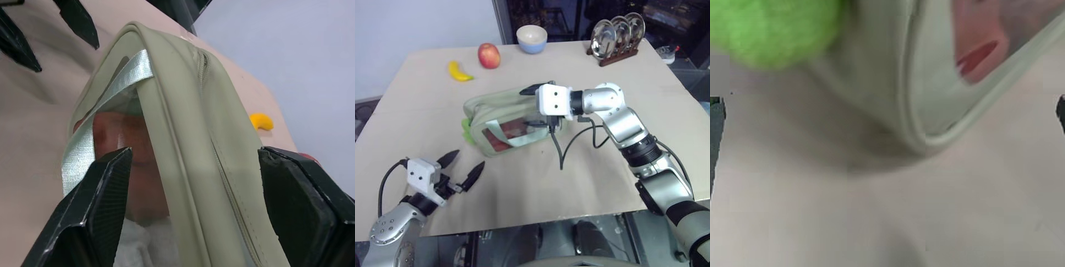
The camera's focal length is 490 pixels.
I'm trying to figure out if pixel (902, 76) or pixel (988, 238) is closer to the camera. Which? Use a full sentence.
Comparing pixel (902, 76) with pixel (988, 238), the nearer to the camera is pixel (902, 76).
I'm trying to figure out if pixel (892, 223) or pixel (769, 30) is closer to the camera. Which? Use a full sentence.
Comparing pixel (892, 223) with pixel (769, 30), the nearer to the camera is pixel (769, 30).
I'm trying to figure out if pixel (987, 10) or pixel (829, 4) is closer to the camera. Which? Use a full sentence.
Comparing pixel (987, 10) with pixel (829, 4), the nearer to the camera is pixel (829, 4).
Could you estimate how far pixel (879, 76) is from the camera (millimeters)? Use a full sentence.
Pixel (879, 76) has a depth from the camera of 136 mm.
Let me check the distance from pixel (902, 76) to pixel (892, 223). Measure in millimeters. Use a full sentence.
Going straight from pixel (902, 76) to pixel (892, 223) covers 49 mm.
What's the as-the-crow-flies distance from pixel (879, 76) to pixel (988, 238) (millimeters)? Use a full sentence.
The real-world distance between pixel (879, 76) and pixel (988, 238) is approximately 59 mm.
